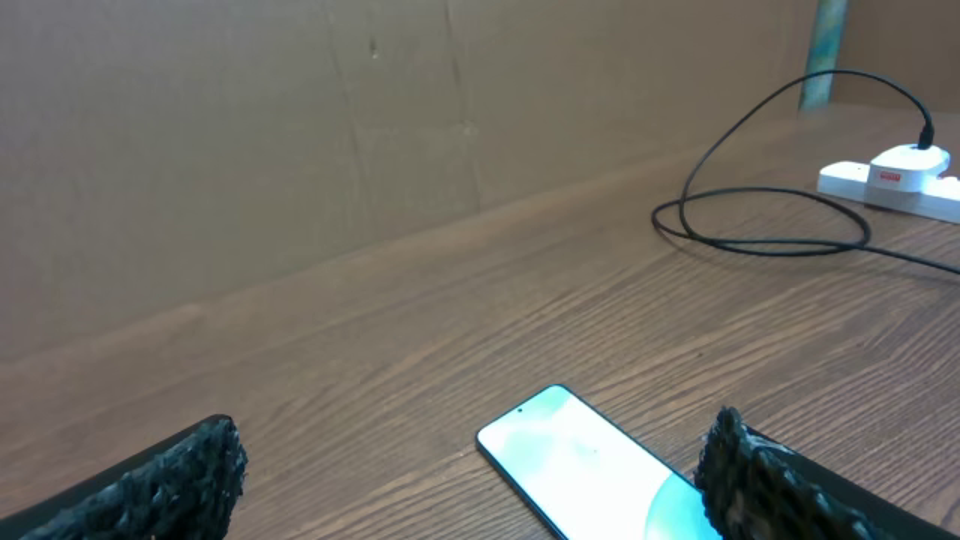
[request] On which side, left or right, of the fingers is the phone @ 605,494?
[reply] In the photo, the phone @ 605,494 is found to the right of the gripper.
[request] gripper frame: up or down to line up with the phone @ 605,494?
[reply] In the end effector's frame, pointing straight at the phone @ 605,494 requires the gripper to move down.
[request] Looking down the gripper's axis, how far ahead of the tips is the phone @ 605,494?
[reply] The fingertips would draw level with the phone @ 605,494 after a forward move of 4.5 inches.
